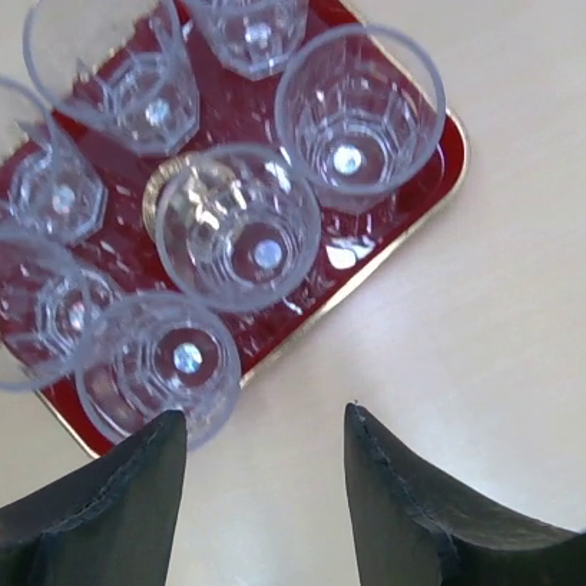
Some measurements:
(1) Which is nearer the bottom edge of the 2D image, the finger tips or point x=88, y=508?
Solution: Point x=88, y=508
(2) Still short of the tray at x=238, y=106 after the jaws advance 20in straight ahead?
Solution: No
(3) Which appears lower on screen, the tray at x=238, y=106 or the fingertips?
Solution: The fingertips
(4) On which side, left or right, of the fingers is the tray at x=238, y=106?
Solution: Left
